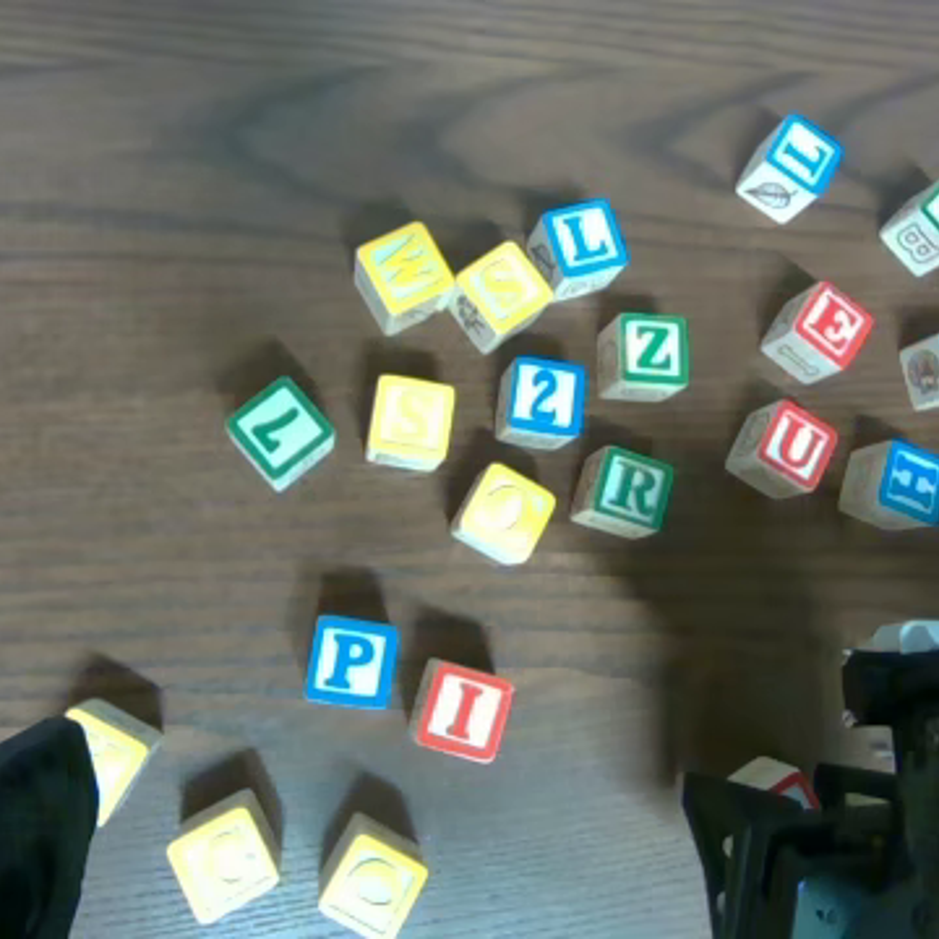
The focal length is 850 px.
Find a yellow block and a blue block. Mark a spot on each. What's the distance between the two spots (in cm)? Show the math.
Yellow block: at (220, 856), depth: about 29.1 cm
Blue block: at (356, 642), depth: about 31.1 cm
Gap across the image: about 8.3 cm
Depth gap = 31.1 - 29.1 = 2.0 cm
Distance = sqrt(gap across the image^2 + depth gap^2) = sqrt(8.3^2 + 2.0^2) = 8.5 cm
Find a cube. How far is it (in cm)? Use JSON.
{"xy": [935, 230], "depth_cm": 39.3}
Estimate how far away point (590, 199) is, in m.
0.391
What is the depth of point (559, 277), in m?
0.352
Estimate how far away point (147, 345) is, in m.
0.343
